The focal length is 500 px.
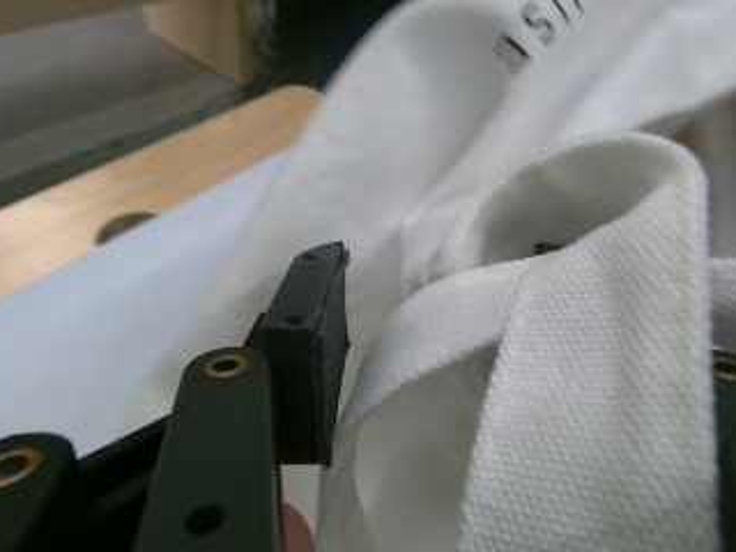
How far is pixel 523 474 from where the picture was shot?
2.48 inches

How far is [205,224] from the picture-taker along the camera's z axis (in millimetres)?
344

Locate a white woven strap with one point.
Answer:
(594, 380)

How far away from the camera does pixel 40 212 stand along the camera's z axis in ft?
1.207

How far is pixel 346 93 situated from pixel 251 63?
1.752 meters

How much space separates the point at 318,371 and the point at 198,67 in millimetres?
2071

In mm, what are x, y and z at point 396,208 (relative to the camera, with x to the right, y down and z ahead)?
(11, -24, 179)

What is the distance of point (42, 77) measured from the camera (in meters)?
1.743

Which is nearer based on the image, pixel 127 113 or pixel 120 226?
pixel 120 226

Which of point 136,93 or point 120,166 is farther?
point 136,93

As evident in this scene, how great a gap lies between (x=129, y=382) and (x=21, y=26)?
138.1 cm

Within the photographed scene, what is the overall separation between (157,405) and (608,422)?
0.223m

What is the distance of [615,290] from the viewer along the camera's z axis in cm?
7.1

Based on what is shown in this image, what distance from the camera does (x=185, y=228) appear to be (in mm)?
341

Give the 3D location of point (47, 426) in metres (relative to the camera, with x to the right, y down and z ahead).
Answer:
(-0.153, 0.072, 0.244)

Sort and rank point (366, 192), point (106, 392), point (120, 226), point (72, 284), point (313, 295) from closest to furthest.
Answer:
1. point (313, 295)
2. point (366, 192)
3. point (106, 392)
4. point (72, 284)
5. point (120, 226)

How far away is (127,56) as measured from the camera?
189.6 centimetres

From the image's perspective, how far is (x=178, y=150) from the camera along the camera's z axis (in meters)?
0.433
